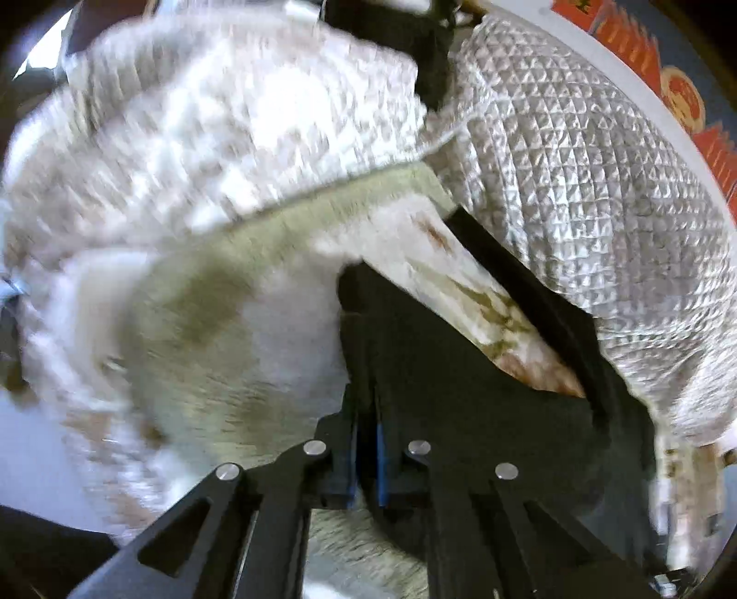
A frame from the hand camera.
distance camera to the point at (x=302, y=483): 0.06 m
distance from camera to the point at (x=244, y=466): 0.10 m
farther from lens, the point at (x=497, y=358) or the point at (x=152, y=236): The point at (x=497, y=358)
dist the point at (x=369, y=124) to the point at (x=592, y=381): 0.38 m
true distance the point at (x=586, y=419) to the point at (x=497, y=358): 0.13 m
